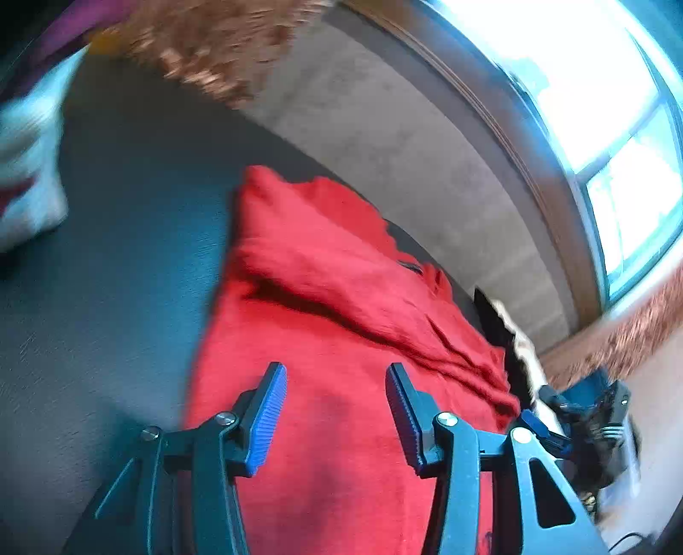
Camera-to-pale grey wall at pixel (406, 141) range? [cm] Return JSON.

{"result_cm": 44.2}

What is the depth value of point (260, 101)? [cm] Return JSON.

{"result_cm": 40.7}

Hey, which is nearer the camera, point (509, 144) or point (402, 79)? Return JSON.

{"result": "point (402, 79)"}

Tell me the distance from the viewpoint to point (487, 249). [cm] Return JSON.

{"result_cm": 59.1}

